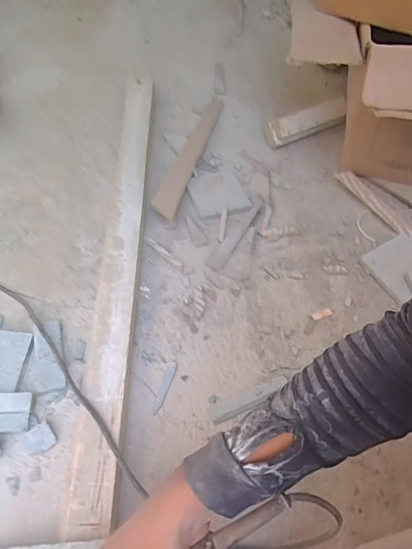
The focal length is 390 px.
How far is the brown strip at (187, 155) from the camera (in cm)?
75.9
